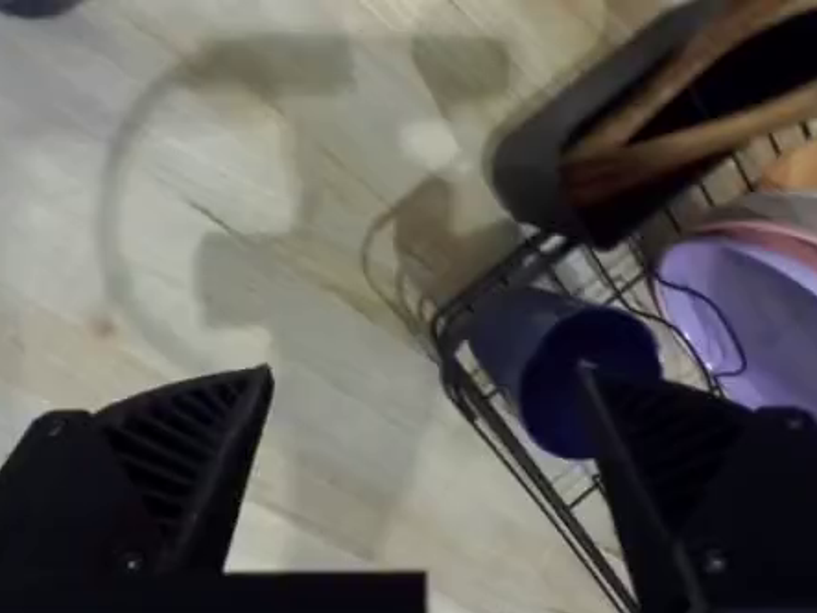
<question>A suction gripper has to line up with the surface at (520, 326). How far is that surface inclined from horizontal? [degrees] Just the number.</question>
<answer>83</answer>
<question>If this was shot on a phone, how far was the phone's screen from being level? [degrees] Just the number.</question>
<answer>21</answer>
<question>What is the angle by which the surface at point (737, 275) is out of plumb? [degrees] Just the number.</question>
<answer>16</answer>
